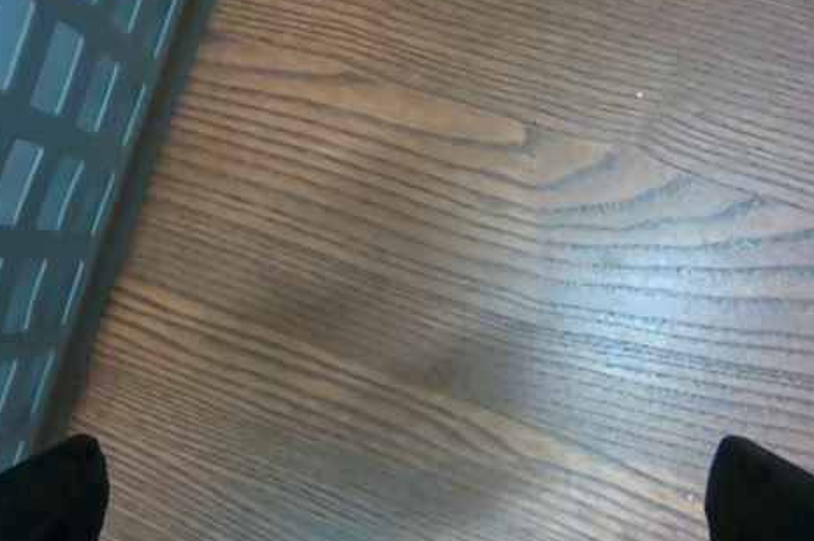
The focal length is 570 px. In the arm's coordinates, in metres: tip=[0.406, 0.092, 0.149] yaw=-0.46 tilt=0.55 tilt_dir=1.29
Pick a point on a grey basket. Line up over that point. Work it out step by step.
Grey basket: at (14, 48)
Spot straight below the gripper: (434, 372)
Gap right in the picture ≈ -0.107 m
Gap up in the picture ≈ 0.095 m
Picture right, in the arm's axes = (cos(yaw), sin(yaw)) = (cos(-0.46), sin(-0.46)) = (0.896, -0.444)
Picture up, in the arm's axes = (-sin(yaw), cos(yaw)) = (0.444, 0.896)
Move = gap right × picture right + gap up × picture up = -0.107 × (0.896, -0.444) + 0.095 × (0.444, 0.896) = (-0.054, 0.133) m
Target = tip + move = (0.406, 0.092) + (-0.054, 0.133) = (0.352, 0.225) m
Distance to move = √((-0.054)² + 0.133²) = 0.144 m
Lined up before moving (within 0.02 m)? 0.144 ≥ 0.02, so no
